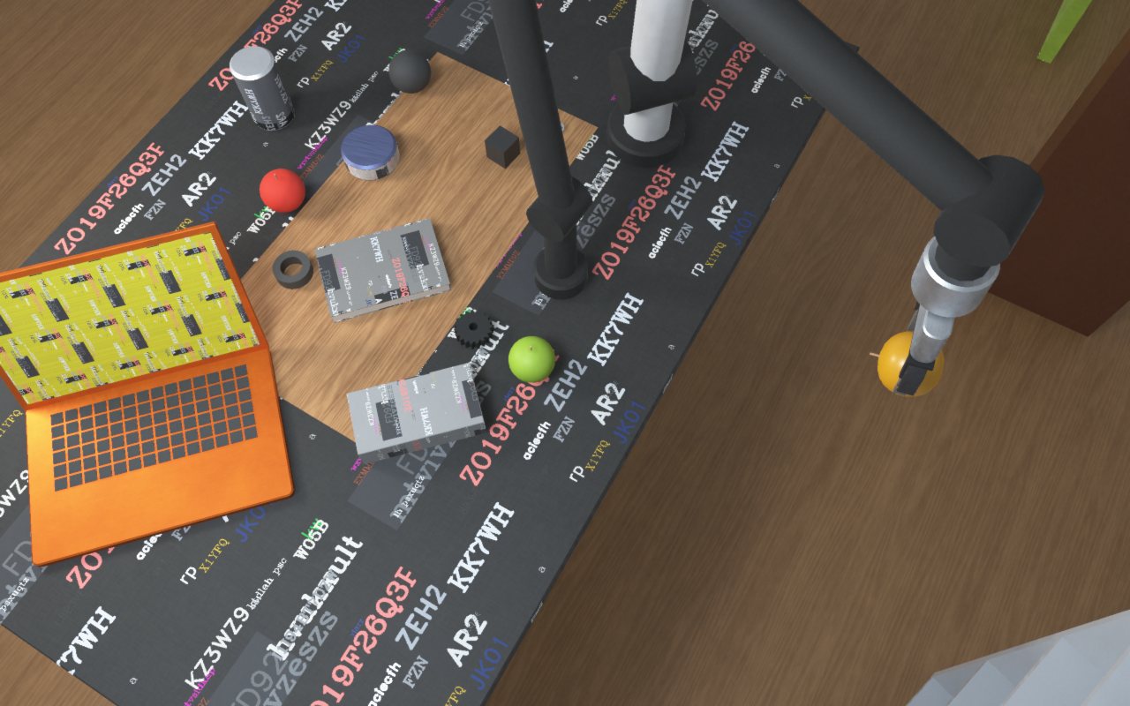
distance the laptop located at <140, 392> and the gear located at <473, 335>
Around 46 cm
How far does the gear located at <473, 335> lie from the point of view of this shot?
Around 128 cm
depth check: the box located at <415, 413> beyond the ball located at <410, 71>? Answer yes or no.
No
